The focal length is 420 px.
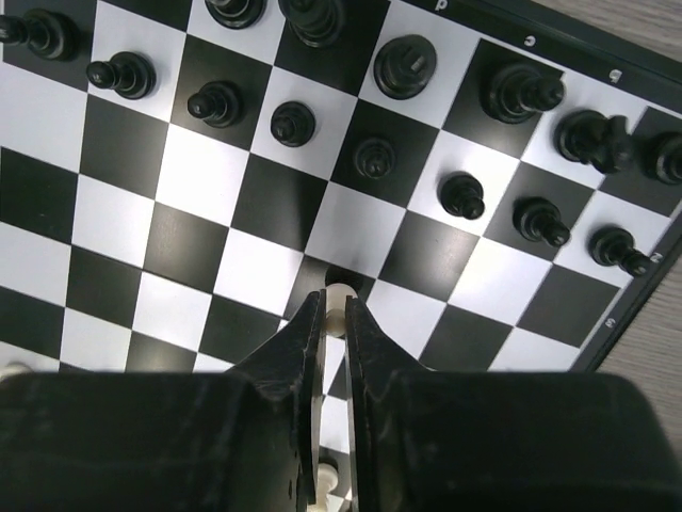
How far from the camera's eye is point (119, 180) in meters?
0.163

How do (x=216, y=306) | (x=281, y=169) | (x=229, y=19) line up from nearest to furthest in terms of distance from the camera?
1. (x=229, y=19)
2. (x=281, y=169)
3. (x=216, y=306)

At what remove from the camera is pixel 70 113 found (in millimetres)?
155

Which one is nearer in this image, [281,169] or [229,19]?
[229,19]

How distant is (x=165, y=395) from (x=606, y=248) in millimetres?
167

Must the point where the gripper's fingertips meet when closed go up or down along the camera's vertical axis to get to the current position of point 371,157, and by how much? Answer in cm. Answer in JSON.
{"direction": "up", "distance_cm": 5.0}

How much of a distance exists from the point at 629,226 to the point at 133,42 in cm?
19.4

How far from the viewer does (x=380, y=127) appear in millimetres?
150

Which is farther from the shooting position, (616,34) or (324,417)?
(324,417)

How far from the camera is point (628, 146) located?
12.0 centimetres

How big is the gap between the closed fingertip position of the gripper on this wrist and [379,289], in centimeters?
3.1

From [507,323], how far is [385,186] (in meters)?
0.079

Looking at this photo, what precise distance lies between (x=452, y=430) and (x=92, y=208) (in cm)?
17.9

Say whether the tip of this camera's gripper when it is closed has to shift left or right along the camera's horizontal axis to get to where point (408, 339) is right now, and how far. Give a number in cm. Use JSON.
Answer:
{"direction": "right", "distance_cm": 3.2}

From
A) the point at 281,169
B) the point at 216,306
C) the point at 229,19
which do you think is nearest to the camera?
the point at 229,19

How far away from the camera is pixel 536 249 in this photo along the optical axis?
163mm

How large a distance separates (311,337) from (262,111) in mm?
89

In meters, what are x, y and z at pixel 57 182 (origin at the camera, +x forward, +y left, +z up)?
(0.165, 0.114, 0.029)

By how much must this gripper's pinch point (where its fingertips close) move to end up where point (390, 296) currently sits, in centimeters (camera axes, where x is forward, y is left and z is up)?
(2.5, -2.3, 0.1)

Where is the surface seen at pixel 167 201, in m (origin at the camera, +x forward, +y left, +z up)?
(0.165, 0.069, 0.022)

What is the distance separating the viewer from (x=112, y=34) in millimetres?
144

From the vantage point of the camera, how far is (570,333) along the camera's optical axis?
17.7 cm

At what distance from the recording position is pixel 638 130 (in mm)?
145

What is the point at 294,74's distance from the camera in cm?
14.5

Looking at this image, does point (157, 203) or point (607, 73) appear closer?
point (607, 73)

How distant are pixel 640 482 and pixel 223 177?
6.06 inches

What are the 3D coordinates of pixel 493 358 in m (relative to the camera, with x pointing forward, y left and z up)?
(0.184, -0.067, -0.046)
